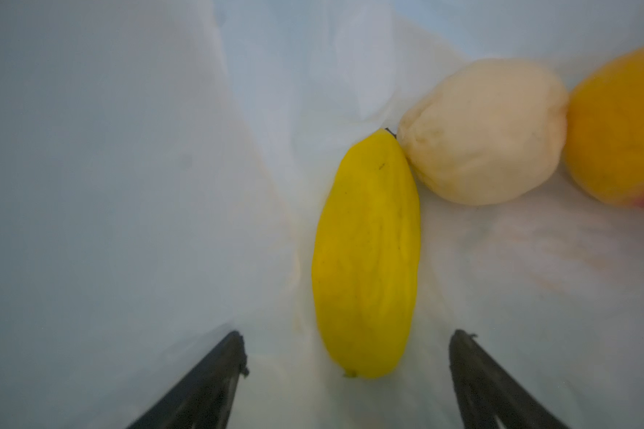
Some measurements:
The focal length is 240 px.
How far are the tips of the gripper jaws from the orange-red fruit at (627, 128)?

Around 137 mm, I'd say.

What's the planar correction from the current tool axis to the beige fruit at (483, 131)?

Move 63 mm right and 65 mm up.

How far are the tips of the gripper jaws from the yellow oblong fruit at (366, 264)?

Around 30 mm, I'd say.

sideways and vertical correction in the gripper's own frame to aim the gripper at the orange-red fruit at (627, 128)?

Go 112 mm right and 69 mm up.

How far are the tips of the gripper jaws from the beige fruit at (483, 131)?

Around 102 mm, I'd say.

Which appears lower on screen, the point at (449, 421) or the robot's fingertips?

In the image, the point at (449, 421) appears lower than the robot's fingertips.

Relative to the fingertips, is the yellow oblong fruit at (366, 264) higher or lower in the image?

In the image, the yellow oblong fruit at (366, 264) appears higher than the fingertips.

